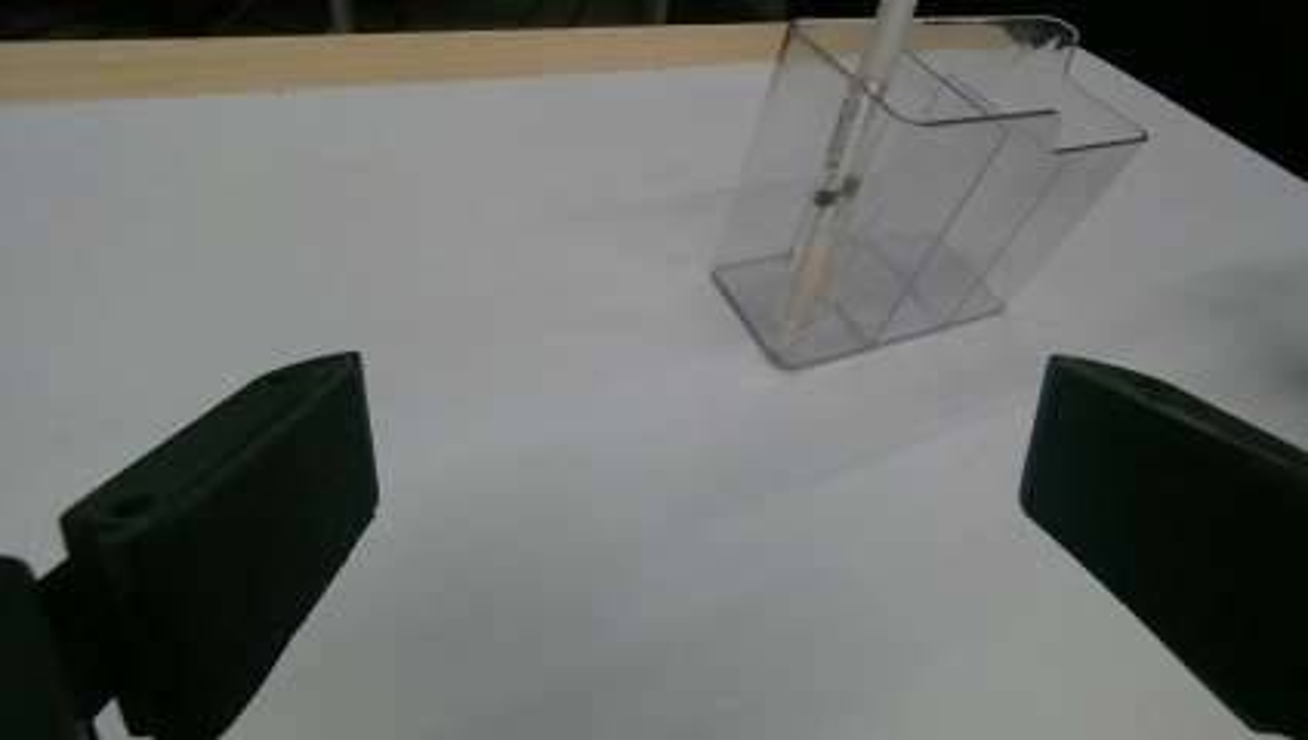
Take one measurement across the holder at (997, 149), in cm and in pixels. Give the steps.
True size ≈ 13.2 cm
Edge pixels: (736, 197), (1103, 188)
Size in pixels = √((1103 − 736)² + (197 − 188)²) = 367 px
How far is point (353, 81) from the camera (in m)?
0.36
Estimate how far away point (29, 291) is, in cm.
21.2
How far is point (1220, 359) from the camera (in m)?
0.30
